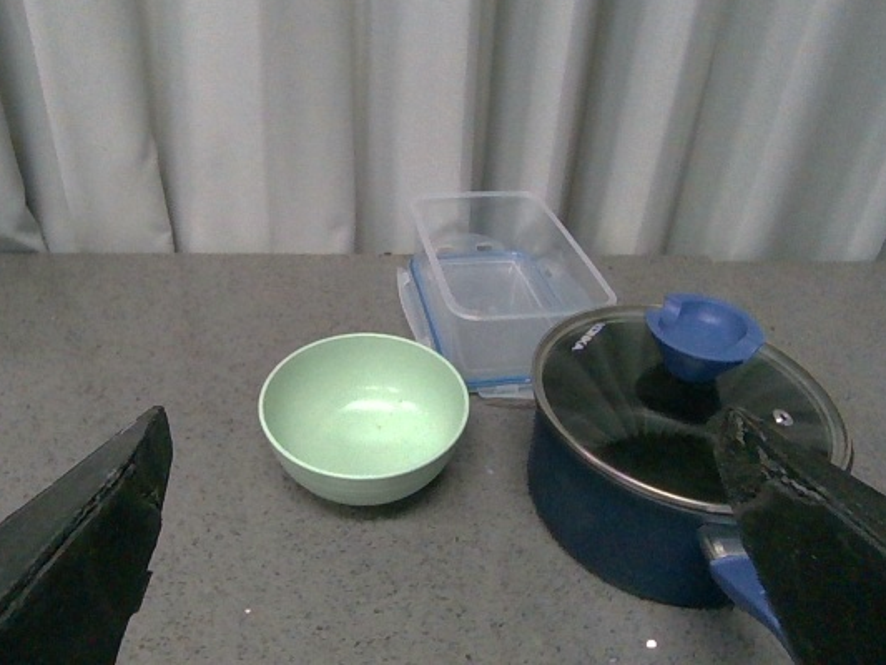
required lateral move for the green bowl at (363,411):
left
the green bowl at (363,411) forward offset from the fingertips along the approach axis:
29.6 centimeters
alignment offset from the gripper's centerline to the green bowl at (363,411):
left 1.9 centimeters and down 26.3 centimeters
